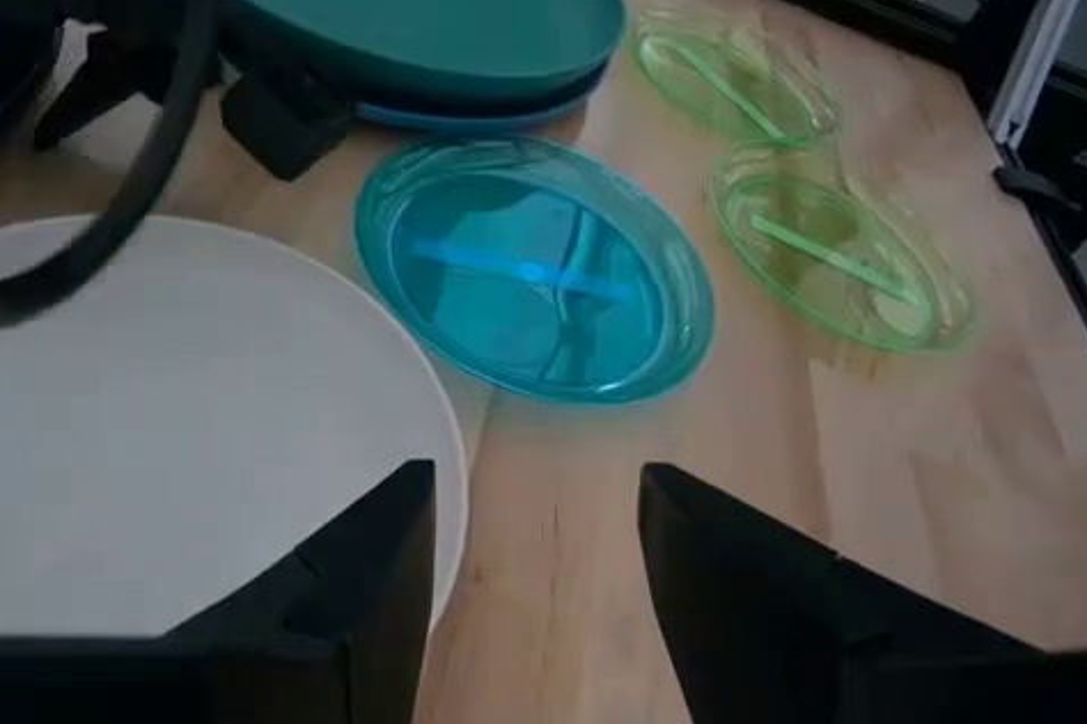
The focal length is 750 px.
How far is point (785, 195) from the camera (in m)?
0.428
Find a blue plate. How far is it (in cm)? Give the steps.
Position in the image: (533, 264)
Endpoints: (368, 184), (704, 352)
Span in pixels = √((704 − 368)² + (352 − 184)²) = 376 px
True span ≈ 16.1 cm
Depth = focal length × true span ÷ span in pixels = 750 × 16.1 ÷ 376 = 32.1 cm
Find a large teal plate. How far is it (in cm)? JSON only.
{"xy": [457, 30], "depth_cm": 41.8}
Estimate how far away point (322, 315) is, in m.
0.256
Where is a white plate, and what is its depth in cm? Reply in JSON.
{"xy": [49, 477], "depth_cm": 20.3}
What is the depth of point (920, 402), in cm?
34.6
